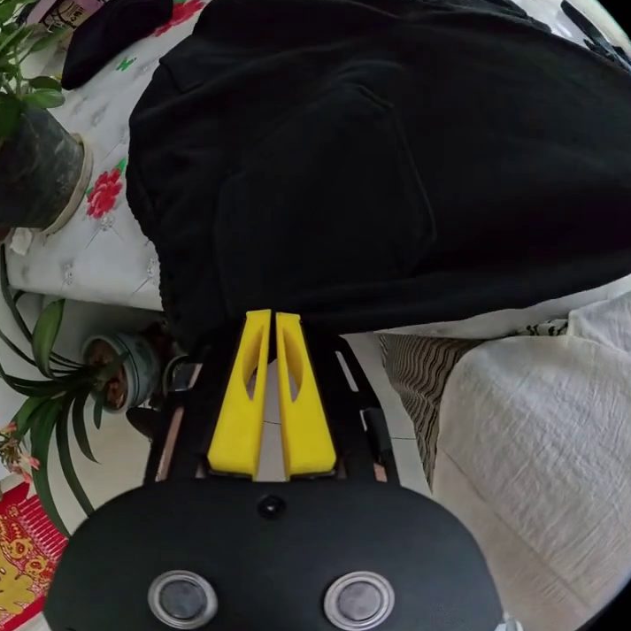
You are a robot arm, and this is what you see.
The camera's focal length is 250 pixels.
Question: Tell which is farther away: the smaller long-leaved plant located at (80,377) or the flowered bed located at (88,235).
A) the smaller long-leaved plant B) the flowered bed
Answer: A

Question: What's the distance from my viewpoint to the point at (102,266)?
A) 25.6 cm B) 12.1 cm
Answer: A

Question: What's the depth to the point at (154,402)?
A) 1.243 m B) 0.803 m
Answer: B

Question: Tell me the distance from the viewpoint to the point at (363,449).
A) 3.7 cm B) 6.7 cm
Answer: B

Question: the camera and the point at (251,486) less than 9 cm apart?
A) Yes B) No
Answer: A

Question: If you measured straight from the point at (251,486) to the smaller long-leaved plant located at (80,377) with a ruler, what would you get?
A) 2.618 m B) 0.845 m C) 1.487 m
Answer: B

